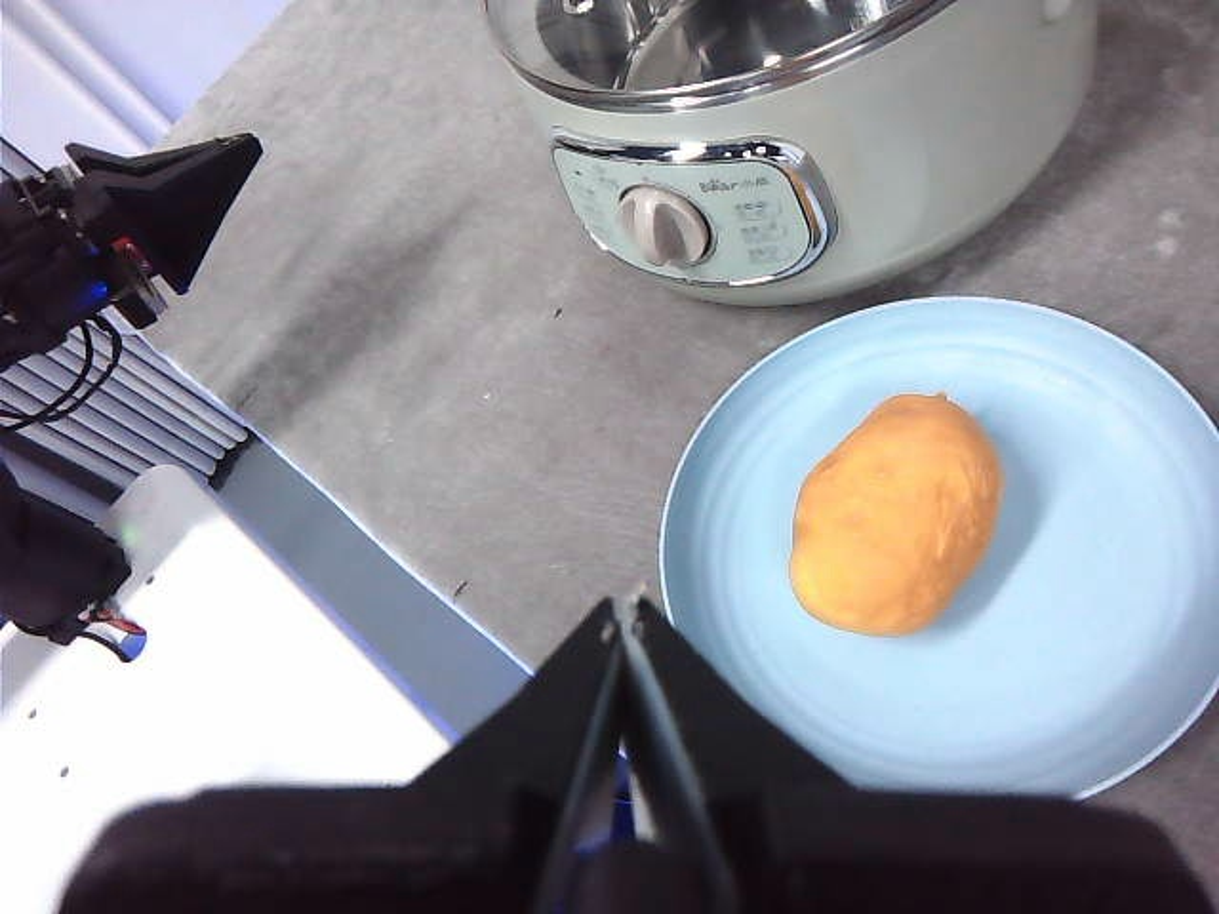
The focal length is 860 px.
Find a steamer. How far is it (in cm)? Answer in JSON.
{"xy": [915, 134], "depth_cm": 30.8}
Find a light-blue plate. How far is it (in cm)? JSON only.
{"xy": [1124, 629], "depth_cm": 29.1}
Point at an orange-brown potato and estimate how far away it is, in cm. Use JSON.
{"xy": [898, 513], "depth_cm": 28.2}
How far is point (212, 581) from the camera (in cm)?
46.8
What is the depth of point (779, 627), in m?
0.34
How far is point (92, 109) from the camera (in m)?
1.25
